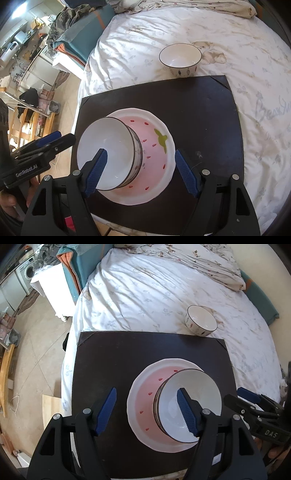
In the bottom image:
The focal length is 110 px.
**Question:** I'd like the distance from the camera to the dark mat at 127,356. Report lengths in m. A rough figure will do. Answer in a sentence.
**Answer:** It's about 0.27 m away.

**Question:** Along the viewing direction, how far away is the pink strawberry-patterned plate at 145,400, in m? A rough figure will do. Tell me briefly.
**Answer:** Depth: 0.21 m.

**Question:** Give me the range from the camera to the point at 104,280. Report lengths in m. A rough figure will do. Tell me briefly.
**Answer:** 0.35 m, roughly.

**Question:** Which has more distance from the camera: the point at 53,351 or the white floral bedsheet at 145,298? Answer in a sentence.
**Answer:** The point at 53,351 is more distant.

